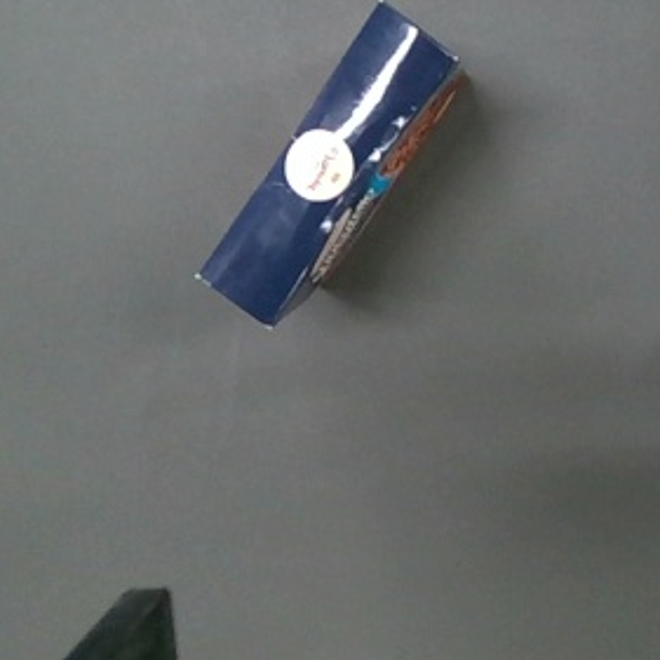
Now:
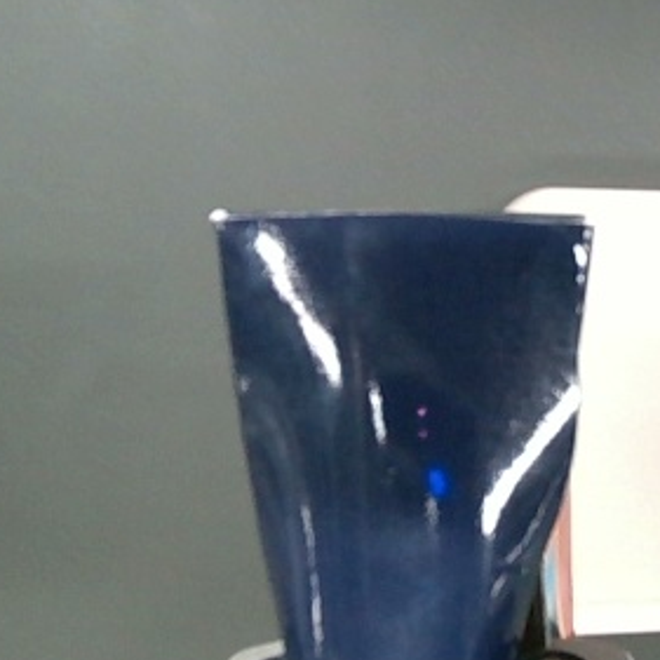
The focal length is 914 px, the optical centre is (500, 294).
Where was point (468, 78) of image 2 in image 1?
out of view
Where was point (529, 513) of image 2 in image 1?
moved
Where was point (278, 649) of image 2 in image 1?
on the gripper
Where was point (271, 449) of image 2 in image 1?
moved
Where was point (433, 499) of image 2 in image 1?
out of view
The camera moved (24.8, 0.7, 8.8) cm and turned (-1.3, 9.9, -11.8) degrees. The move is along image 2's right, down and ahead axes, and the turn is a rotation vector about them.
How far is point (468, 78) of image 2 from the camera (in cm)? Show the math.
In image 1: out of view, so can't triangulate
Depth by eye ≈ 45.5 cm
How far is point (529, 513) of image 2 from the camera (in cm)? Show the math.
In image 1: it moved, so can't triangulate
Depth by eye ≈ 10.0 cm
